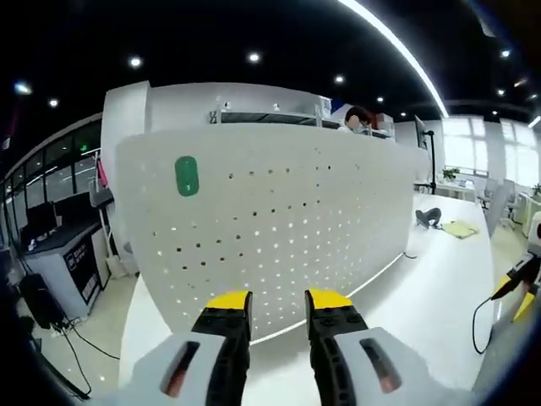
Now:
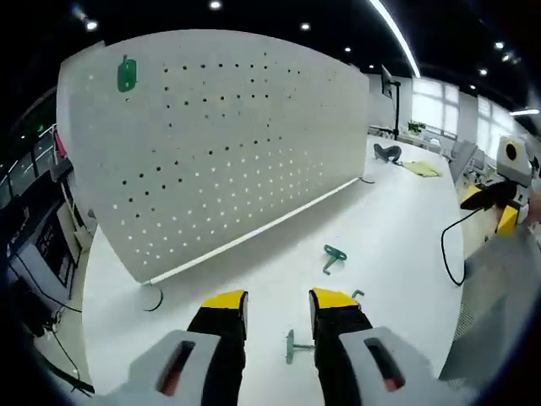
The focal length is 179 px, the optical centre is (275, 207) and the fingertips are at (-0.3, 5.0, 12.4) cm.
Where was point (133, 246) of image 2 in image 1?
[181, 309]
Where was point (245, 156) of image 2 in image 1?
[293, 237]
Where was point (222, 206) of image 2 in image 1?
[265, 286]
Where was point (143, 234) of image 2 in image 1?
[194, 300]
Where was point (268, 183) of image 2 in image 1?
[314, 263]
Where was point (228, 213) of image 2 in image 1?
[271, 292]
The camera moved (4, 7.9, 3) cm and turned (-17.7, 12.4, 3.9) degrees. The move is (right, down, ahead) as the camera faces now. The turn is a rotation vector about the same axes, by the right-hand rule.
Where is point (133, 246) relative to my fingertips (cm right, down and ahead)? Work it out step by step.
Match in image 1: (181, 309)
Lens distortion: too large to triangulate
Estimated depth ~ 19.9 cm
Right of the camera ~ -20.9 cm
Down from the camera ~ 5.8 cm
From the fingertips = (right, down, depth) - fingertips = (-20.9, 5.8, 19.9) - (-0.3, 5.0, 12.4) = (-20.6, 0.8, 7.5) cm
If I closed now, would that point be between the fingertips? no
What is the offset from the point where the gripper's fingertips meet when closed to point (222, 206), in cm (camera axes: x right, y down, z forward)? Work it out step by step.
Match in image 1: (265, 286)
Lens distortion: too large to triangulate
Estimated depth ~ 28.2 cm
Right of the camera ~ -8.5 cm
Down from the camera ~ -0.1 cm
From the fingertips = (right, down, depth) - fingertips = (-8.5, -0.1, 28.2) - (-0.3, 5.0, 12.4) = (-8.2, -5.1, 15.8) cm
If I closed now, would that point be between the fingertips? no
